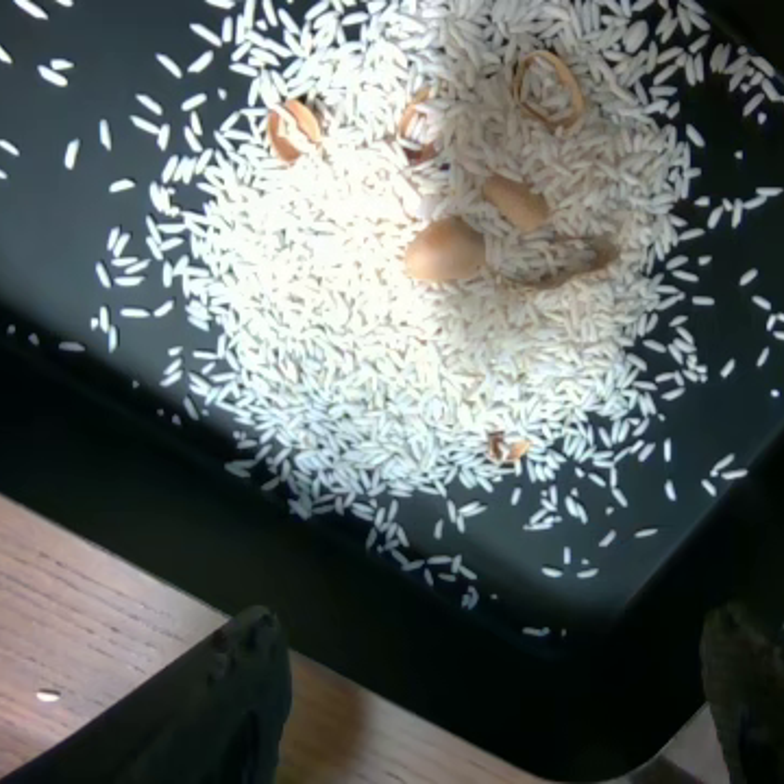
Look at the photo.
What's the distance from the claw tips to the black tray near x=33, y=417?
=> 136 millimeters.
